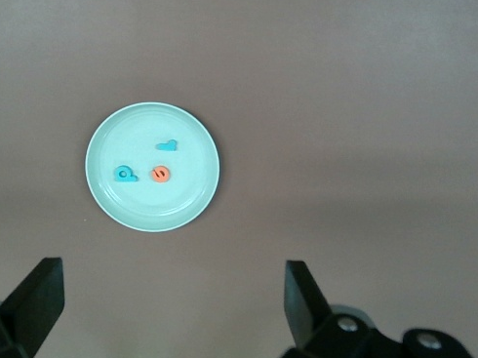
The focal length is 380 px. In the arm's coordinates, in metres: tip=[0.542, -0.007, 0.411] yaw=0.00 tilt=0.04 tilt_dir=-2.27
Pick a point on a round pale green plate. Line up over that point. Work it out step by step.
Round pale green plate: pixel (132, 139)
Going straight down, the gripper lands at: (199, 132)
Offset right in the image ≈ -0.101 m
Offset up in the image ≈ -0.010 m
Image right, in the arm's axes = (cos(yaw), sin(yaw)) = (cos(0.00), sin(0.00)) = (1.000, 0.000)
Image up, in the arm's axes = (-sin(yaw), cos(yaw)) = (0.000, 1.000)
Move = offset right × image right + offset up × image up = -0.101 × (1.000, 0.000) + (-0.010) × (0.000, 1.000) = (-0.101, -0.010) m
Target = tip + move = (0.542, -0.007) + (-0.101, -0.010) = (0.441, -0.017) m
Distance to move = √((-0.101)² + (-0.010)²) = 0.101 m
Lined up before moving (within 0.02 m)? 0.101 ≥ 0.02, so no
